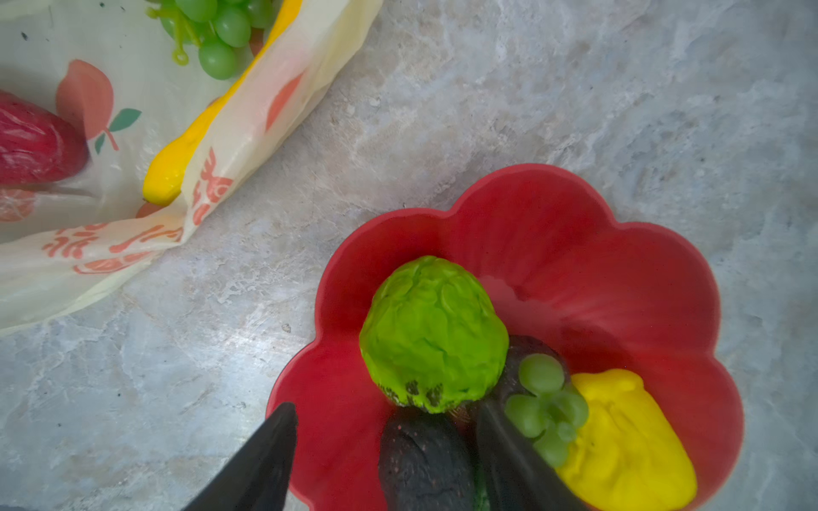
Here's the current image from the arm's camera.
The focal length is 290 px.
Question: Determine the 3D coordinates of the avocado in the camera frame, defined as x right, y down, z forward, and express them in millimeters.
Answer: (18, 105, 155)

